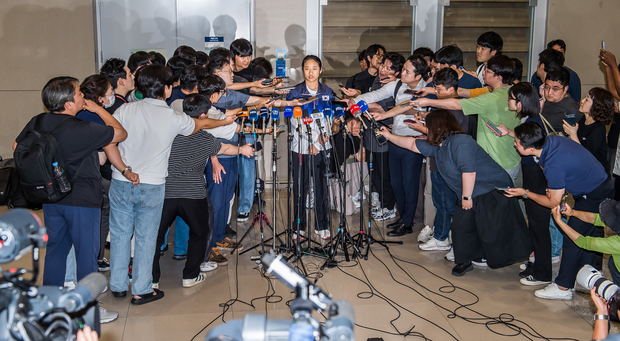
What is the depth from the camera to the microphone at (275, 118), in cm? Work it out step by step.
Edges: (274, 107), (274, 138)
Physical span parallel to the image plane: about 22.9 cm
Span in pixels = 138 - 107 = 31 px
Focal length: about 480 px
Depth = focal length * physical span / span in pixels = 480 * 22.9 / 31 = 354.6 cm
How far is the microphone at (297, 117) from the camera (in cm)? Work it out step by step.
Edges: (299, 106), (299, 135)
Physical span parallel to the image plane: about 21.9 cm
Span in pixels = 135 - 106 = 29 px
Depth = focal length * physical span / span in pixels = 480 * 21.9 / 29 = 362.5 cm
